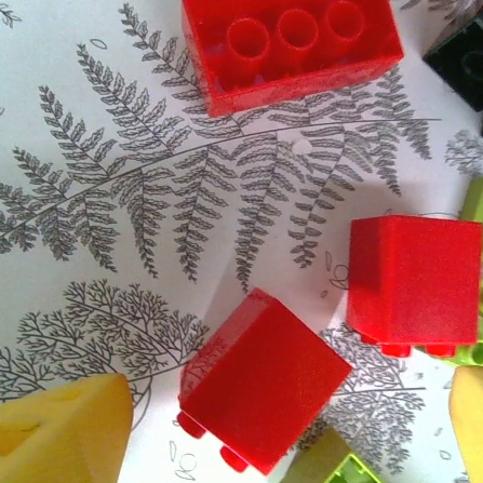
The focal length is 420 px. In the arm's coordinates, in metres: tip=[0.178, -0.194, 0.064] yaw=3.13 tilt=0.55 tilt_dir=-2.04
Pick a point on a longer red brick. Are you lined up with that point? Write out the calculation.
Longer red brick: pixel (290, 37)
Going straight down, the gripper lands at: (274, 372)
Gap right in the image ≈ 0.010 m
Gap up in the image ≈ 0.098 m
Image right, in the arm's axes = (cos(yaw), sin(yaw)) = (cos(3.13), sin(3.13)) = (-1.000, 0.012)
Image up, in the arm's axes = (-sin(yaw), cos(yaw)) = (-0.012, -1.000)
Move = gap right × image right + gap up × image up = 0.010 × (-1.000, 0.012) + 0.098 × (-0.012, -1.000) = (-0.011, -0.098) m
New position = tip + move = (0.178, -0.194) + (-0.011, -0.098) = (0.167, -0.292) m
Distance to move = √((-0.011)² + (-0.098)²) = 0.099 m
Lined up (within 0.02 m)? 0.099 ≥ 0.02, so no
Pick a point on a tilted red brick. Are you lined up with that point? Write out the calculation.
Tilted red brick: pixel (263, 377)
Going straight down, the gripper lands at: (274, 372)
Gap right in the image ≈ -0.003 m
Gap up in the image ≈ -0.001 m
Image right, in the arm's axes = (cos(yaw), sin(yaw)) = (cos(3.13), sin(3.13)) = (-1.000, 0.012)
Image up, in the arm's axes = (-sin(yaw), cos(yaw)) = (-0.012, -1.000)
Move = gap right × image right + gap up × image up = -0.003 × (-1.000, 0.012) + (-0.001) × (-0.012, -1.000) = (0.003, 0.001) m
New position = tip + move = (0.178, -0.194) + (0.003, 0.001) = (0.181, -0.193) m
Distance to move = √(0.003² + 0.001²) = 0.003 m
Lined up (within 0.02 m)? 0.003 < 0.02, so yes
